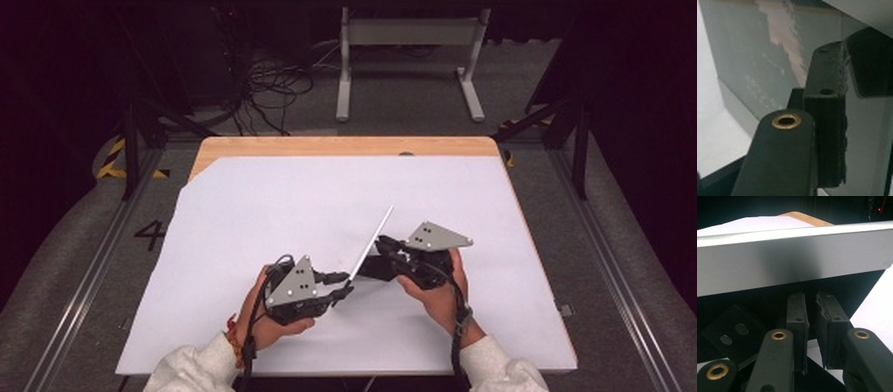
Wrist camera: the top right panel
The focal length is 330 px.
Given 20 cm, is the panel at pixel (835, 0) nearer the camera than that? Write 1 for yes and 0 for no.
1
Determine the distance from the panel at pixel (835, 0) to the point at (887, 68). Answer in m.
0.026 m
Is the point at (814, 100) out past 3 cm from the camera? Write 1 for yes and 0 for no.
1
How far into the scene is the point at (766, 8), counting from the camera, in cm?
14.3 cm
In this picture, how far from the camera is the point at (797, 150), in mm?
68 mm
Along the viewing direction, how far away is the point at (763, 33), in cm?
16.1 cm
